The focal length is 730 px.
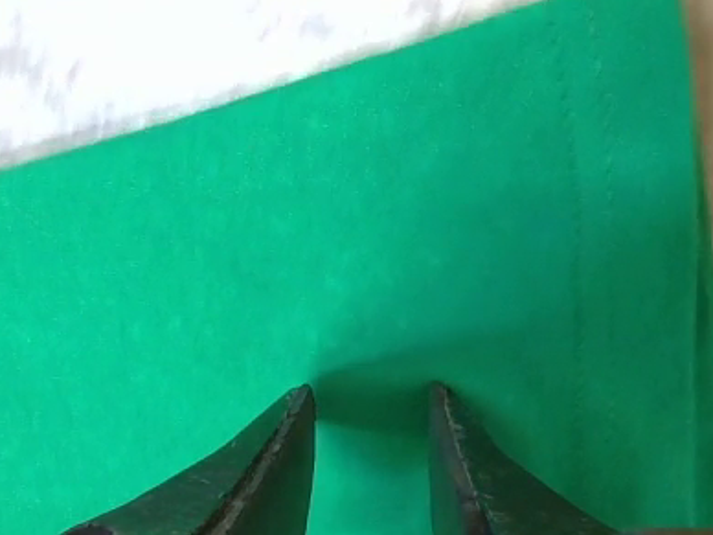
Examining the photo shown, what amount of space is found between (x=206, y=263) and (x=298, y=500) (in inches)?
2.16

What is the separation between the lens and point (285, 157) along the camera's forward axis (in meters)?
0.147

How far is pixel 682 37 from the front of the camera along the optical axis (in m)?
0.121

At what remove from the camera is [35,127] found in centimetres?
16.4

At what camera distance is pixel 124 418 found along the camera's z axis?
0.565ft

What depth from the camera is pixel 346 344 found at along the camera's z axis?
0.499 ft

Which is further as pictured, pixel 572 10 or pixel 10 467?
pixel 10 467

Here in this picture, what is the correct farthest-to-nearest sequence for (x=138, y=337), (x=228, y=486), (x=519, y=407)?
1. (x=138, y=337)
2. (x=519, y=407)
3. (x=228, y=486)

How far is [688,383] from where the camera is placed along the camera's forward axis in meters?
0.133

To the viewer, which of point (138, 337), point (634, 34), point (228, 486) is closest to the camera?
point (228, 486)

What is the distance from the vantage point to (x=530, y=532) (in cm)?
7.5

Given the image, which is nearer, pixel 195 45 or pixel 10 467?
pixel 195 45

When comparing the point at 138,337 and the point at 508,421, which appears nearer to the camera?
the point at 508,421

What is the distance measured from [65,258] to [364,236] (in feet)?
0.232

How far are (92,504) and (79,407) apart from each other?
0.085 feet

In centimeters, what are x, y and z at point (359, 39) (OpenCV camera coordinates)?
(0.1, -4.3, 14.0)

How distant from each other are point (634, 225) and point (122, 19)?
4.32 inches

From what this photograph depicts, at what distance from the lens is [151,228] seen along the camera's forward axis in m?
0.159

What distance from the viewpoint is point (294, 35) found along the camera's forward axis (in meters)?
0.143

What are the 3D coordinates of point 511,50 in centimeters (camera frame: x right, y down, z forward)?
(2.8, -3.9, 13.0)

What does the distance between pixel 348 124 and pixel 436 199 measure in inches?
0.89

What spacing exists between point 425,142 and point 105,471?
11.1 cm

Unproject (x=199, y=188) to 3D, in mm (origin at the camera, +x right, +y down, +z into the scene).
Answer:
(-33, -16, 154)
